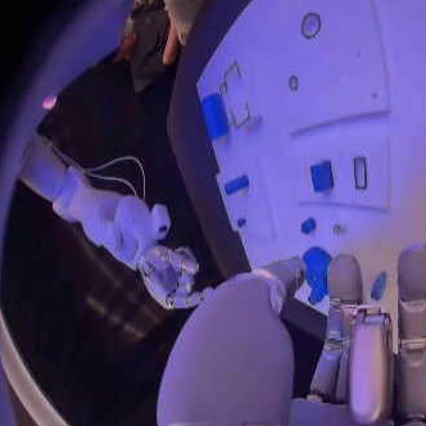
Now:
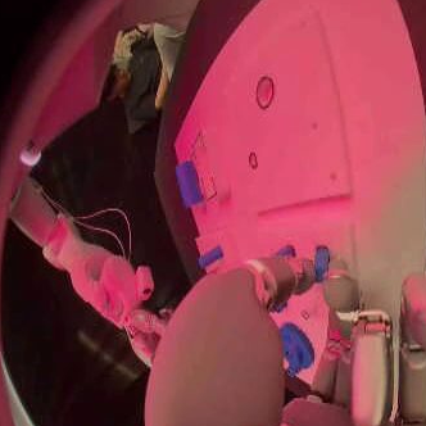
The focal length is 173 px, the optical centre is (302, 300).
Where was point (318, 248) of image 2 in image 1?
[356, 158]
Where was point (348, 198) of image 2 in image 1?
[386, 114]
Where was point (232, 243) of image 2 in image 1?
[260, 169]
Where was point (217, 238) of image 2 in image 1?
[242, 167]
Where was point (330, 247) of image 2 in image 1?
[368, 158]
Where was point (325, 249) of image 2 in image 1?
[362, 159]
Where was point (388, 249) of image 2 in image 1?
[420, 162]
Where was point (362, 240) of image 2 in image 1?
[397, 153]
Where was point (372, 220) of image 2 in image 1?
[407, 135]
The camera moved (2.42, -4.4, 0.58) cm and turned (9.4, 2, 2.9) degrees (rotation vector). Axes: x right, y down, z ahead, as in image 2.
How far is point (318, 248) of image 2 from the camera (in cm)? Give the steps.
Same point in image 1: (356, 158)
Lens distortion: too large to triangulate
Estimated depth: about 13.5 cm
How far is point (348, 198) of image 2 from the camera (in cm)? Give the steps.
Same point in image 1: (386, 114)
Lens distortion: too large to triangulate
Estimated depth: about 11.0 cm
